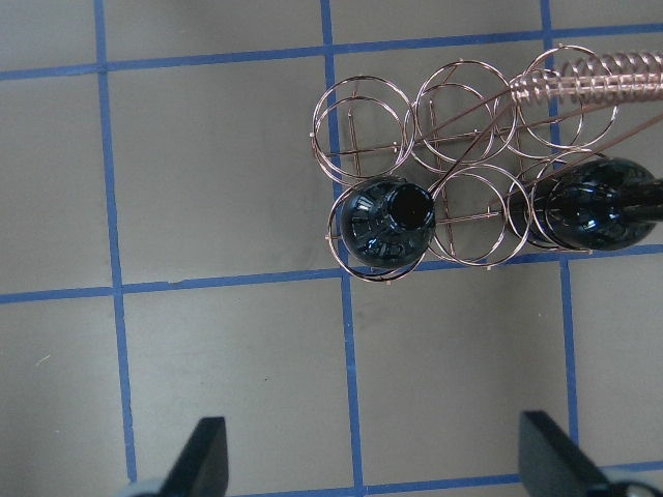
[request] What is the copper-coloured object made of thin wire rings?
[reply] It is a wire rack with round slots, like a bottle holder.
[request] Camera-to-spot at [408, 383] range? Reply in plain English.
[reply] From the lens, the spot at [408, 383] is about 20.5 inches away.
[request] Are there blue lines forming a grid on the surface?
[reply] Yes, blue lines cross the surface in a grid.
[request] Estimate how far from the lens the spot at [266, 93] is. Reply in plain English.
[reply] The distance from the camera to the spot at [266, 93] is 20.2 inches.
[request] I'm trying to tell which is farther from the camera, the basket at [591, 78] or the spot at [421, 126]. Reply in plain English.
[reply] Between the basket at [591, 78] and the spot at [421, 126], the object deeper in the scene is the spot at [421, 126].
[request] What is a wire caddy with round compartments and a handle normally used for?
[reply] Holding and carrying bottles
